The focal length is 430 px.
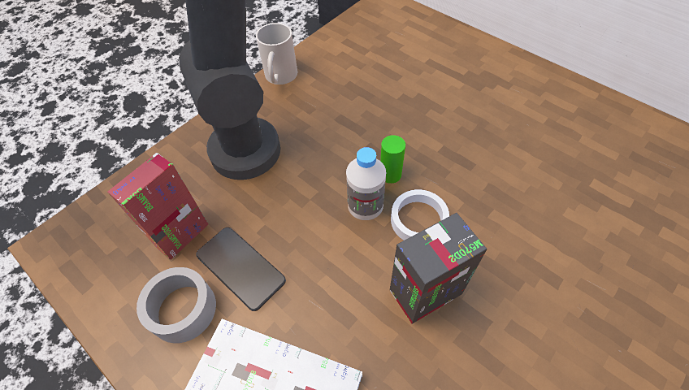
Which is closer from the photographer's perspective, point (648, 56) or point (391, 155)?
point (391, 155)

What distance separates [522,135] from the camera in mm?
844

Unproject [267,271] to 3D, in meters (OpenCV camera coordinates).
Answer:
(-0.124, 0.124, 0.690)

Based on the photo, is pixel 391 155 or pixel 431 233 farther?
pixel 391 155

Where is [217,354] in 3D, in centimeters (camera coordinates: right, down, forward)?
(-18.2, 22.8, 61.0)

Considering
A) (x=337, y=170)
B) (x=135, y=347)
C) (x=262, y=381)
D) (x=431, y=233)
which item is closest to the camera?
(x=431, y=233)

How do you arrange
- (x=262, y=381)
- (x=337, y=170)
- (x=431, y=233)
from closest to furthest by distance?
(x=431, y=233) → (x=262, y=381) → (x=337, y=170)

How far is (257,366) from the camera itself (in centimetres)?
60.0

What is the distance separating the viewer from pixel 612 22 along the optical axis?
824mm

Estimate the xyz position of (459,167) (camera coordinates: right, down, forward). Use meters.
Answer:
(0.217, -0.051, 0.805)

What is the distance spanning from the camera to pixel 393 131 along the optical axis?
860 millimetres

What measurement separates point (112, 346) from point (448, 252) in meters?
0.514

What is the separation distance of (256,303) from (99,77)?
5.556ft

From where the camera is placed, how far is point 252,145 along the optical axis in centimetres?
77.8

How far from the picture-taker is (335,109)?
899mm

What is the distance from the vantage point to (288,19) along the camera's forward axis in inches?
81.88

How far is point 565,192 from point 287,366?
56.2cm

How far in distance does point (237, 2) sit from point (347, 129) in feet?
1.172

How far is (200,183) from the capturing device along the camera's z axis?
2.634ft

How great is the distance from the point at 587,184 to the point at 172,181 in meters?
0.709

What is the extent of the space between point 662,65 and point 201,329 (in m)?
0.951

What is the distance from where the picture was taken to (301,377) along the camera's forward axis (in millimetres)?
590
